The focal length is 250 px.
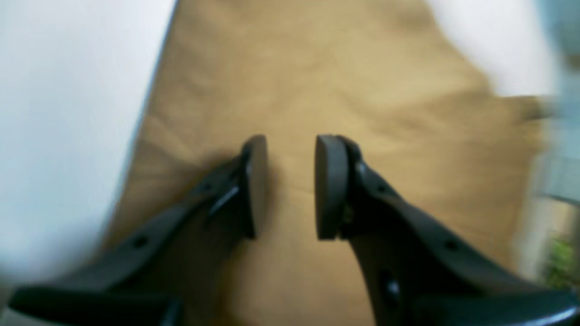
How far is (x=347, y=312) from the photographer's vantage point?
0.205 metres

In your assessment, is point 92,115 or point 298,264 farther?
point 298,264

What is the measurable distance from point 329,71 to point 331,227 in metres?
0.113

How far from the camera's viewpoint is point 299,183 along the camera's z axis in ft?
0.537

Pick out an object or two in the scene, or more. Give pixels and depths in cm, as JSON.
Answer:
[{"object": "cloth", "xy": [317, 68], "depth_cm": 16.2}]

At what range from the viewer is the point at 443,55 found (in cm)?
24.7

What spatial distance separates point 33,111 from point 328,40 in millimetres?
155

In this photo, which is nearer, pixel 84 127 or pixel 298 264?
pixel 84 127

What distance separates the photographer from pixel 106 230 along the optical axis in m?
0.107

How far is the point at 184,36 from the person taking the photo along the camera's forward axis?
4.57 inches

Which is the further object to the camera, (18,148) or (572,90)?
(572,90)

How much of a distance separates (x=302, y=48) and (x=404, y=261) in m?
0.134

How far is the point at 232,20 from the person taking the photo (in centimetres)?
12.8

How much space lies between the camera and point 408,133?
23.0 centimetres

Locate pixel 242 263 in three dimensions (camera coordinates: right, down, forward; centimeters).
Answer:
(-3.1, 5.9, 14.7)

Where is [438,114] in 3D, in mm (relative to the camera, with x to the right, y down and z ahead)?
(149, -53, 254)

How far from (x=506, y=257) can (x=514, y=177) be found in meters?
0.153

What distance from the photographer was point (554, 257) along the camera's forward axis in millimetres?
694
